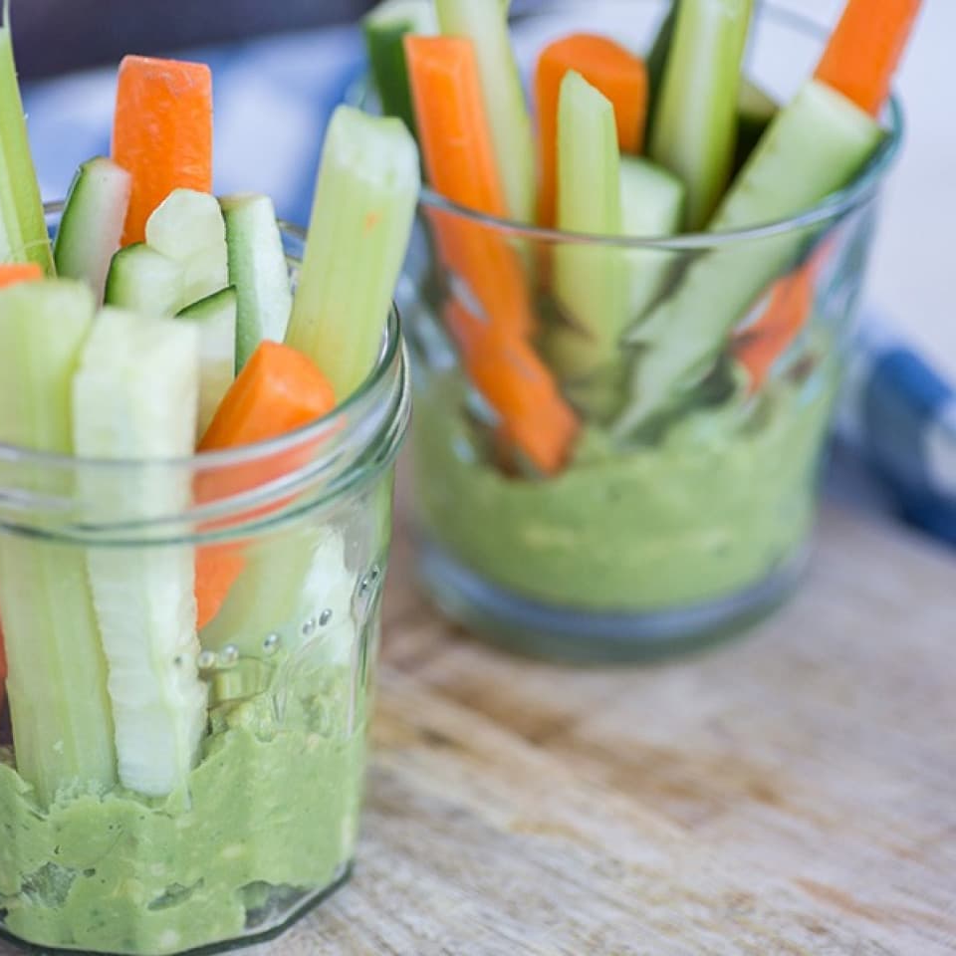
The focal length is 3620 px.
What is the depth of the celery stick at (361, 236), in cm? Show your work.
Edge pixels: (392, 118), (336, 401)
Actual size ≈ 3.6 cm
Size in the image = √((392 − 336)² + (401 − 118)²) = 288 px
Distance = focal length × actual size / size in the image = 3620 × 3.6 / 288 = 45.2 cm
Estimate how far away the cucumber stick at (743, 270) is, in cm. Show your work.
Edge pixels: (856, 106), (615, 428)
Actual size ≈ 5.8 cm
Size in the image = √((856 − 615)² + (428 − 106)²) = 402 px
Distance = focal length × actual size / size in the image = 3620 × 5.8 / 402 = 52.2 cm
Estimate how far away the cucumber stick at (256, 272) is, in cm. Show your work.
Edge pixels: (224, 196), (240, 370)
Actual size ≈ 2.2 cm
Size in the image = √((240 − 224)² + (370 − 196)²) = 175 px
Distance = focal length × actual size / size in the image = 3620 × 2.2 / 175 = 45.5 cm
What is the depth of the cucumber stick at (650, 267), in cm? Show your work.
Edge pixels: (640, 157), (640, 317)
Actual size ≈ 2.3 cm
Size in the image = 317 − 157 = 160 px
Distance = focal length × actual size / size in the image = 3620 × 2.3 / 160 = 52.0 cm
